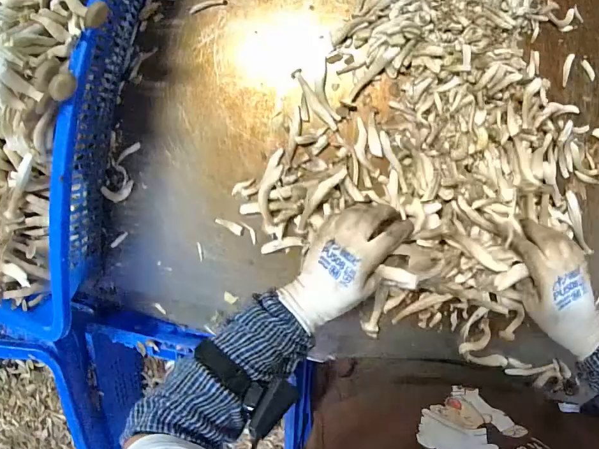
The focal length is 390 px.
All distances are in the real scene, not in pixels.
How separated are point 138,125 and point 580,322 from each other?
2.157ft

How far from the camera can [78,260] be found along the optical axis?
504 mm

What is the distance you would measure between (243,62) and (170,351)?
1.439ft

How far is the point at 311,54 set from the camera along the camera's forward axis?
495mm

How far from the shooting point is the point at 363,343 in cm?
54.7

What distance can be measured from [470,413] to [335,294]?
190 mm

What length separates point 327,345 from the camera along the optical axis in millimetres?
576

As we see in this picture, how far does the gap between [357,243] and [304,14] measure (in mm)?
329

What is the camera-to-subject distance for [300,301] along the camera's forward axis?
0.434 metres

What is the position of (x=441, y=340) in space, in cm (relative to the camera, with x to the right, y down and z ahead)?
(20.1, 16.6, 51.5)

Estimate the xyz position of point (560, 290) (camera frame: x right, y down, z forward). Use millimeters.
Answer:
(279, 66, 350)

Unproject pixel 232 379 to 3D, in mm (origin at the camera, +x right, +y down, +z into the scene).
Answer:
(-75, 155, 380)

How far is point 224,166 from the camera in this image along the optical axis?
1.775 ft

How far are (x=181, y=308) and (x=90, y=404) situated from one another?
0.928 ft

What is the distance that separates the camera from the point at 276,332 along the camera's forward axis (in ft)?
1.337

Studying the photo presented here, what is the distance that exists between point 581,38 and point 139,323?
84.8 centimetres

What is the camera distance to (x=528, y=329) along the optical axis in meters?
0.500

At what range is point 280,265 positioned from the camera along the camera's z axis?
54.4 centimetres
